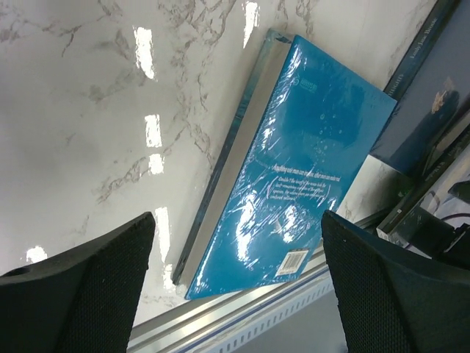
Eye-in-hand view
TCP proximity winner the glossy navy cover at 324,119 vs the white barcode label:
glossy navy cover
